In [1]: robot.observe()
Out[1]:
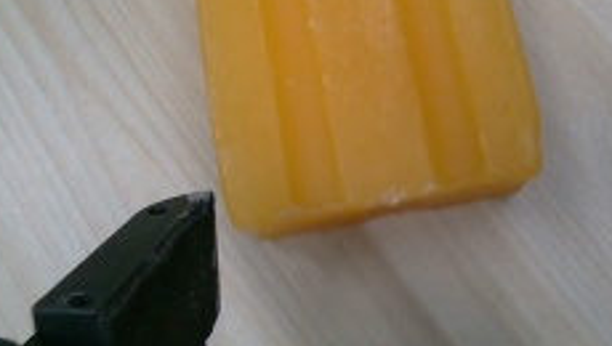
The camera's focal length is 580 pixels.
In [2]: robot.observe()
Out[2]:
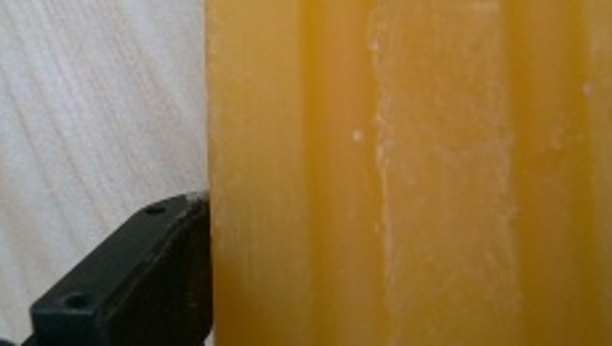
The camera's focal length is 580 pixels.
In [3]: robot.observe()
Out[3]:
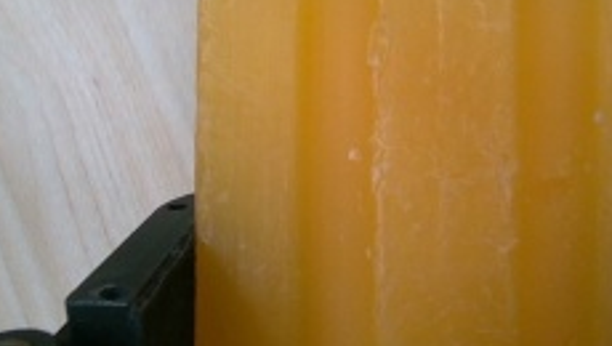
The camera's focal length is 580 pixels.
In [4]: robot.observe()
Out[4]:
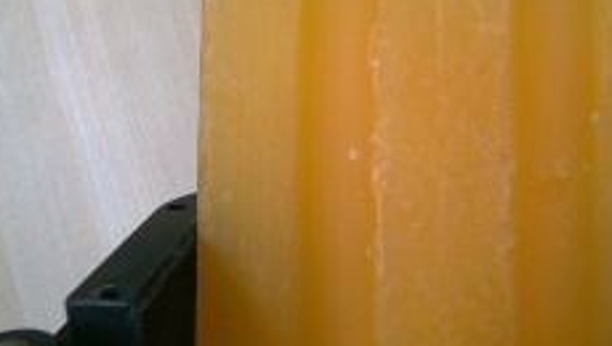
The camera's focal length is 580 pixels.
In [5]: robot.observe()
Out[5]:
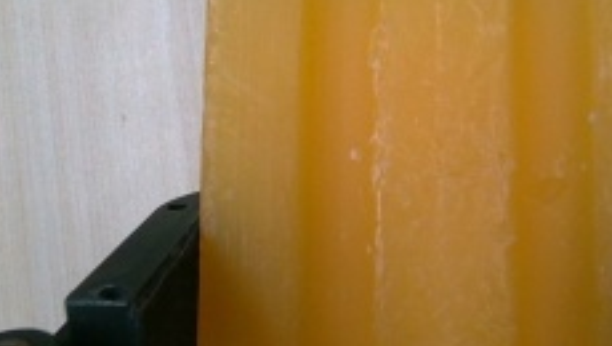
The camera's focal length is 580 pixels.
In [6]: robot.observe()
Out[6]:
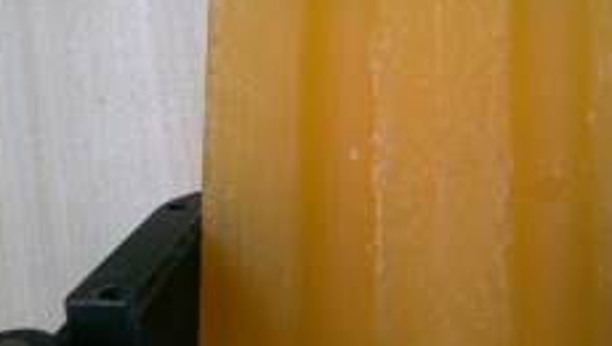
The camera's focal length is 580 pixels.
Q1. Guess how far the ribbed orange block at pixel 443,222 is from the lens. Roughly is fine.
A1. 7 centimeters

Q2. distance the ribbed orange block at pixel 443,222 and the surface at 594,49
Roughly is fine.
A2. 3 centimeters

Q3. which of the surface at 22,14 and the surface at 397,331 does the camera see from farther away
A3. The surface at 22,14

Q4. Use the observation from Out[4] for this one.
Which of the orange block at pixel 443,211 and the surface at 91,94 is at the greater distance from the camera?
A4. The surface at 91,94

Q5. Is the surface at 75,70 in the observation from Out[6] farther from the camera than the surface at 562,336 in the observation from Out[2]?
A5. Yes

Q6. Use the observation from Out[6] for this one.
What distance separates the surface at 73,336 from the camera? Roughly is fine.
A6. 7 centimeters

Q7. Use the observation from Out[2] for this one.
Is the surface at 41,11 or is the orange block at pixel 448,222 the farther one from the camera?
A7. The surface at 41,11

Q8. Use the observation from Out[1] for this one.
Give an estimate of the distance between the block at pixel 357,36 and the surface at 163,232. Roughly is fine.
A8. 7 centimeters

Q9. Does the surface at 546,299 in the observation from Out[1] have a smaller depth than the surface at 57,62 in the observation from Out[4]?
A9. Yes

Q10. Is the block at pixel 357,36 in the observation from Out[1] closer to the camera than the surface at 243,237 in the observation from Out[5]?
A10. No

